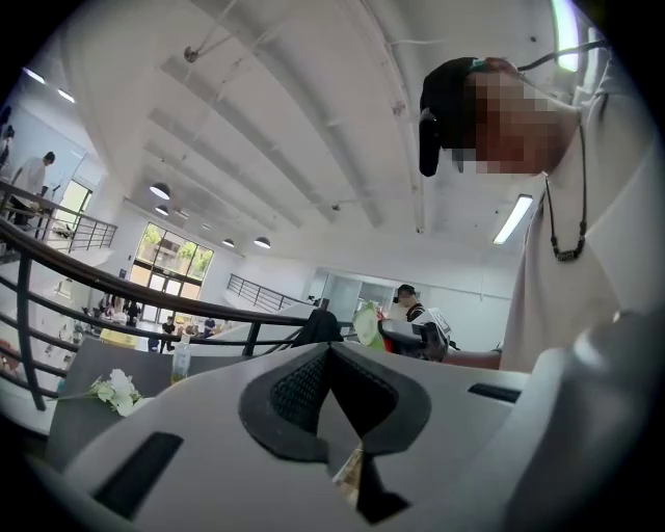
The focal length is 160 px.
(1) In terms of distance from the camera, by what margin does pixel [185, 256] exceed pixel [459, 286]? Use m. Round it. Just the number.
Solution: 2.5
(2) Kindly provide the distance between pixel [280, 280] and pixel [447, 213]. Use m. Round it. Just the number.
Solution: 5.4
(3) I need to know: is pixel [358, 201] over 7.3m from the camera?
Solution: no
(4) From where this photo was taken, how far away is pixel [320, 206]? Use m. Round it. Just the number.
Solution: 4.2
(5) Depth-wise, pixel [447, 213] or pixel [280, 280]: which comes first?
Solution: pixel [447, 213]
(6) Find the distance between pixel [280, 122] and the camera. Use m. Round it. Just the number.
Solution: 2.1
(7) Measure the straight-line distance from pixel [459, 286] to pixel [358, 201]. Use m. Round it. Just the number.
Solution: 2.9
